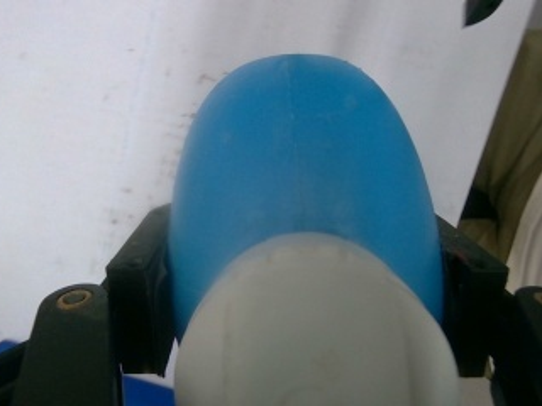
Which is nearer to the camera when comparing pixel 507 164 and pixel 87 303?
pixel 87 303

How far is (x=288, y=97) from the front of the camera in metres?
0.087

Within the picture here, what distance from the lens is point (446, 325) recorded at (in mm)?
81

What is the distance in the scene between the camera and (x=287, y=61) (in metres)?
0.095

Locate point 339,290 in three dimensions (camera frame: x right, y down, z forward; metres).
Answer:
(0.011, 0.014, 0.059)

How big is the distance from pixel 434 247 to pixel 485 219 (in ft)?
1.453

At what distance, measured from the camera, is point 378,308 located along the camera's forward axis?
0.058 metres

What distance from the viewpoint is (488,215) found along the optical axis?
0.469m

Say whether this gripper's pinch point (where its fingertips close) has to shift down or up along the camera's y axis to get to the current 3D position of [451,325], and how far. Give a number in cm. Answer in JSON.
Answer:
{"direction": "down", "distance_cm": 1.8}

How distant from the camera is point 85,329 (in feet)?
0.200

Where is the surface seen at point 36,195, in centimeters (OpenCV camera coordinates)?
(-22.3, -0.7, 33.7)

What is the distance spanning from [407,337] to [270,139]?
0.048 m

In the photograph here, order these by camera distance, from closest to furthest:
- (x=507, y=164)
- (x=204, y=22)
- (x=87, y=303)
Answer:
(x=87, y=303) → (x=204, y=22) → (x=507, y=164)

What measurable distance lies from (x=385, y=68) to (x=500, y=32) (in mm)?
92

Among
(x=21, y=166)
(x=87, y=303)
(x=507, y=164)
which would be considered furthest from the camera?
(x=507, y=164)

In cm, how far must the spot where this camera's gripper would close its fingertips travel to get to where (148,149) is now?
24.8

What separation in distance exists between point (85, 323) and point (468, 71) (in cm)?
33.5

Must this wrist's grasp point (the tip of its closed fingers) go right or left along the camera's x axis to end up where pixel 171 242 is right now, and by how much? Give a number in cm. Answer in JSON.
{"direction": "left", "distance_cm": 2.7}

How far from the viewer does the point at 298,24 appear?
1.015 feet

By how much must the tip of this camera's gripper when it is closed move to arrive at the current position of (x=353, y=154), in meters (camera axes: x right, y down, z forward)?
(0.014, -0.018, -0.033)

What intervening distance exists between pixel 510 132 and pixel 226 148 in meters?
0.415

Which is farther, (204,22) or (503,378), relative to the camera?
(204,22)

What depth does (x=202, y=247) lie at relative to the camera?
0.256 feet

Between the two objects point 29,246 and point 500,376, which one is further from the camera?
point 29,246

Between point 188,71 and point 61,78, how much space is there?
120 millimetres

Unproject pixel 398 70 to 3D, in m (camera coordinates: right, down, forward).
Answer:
(0.105, -0.110, 0.308)

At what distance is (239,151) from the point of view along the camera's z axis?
0.083 metres
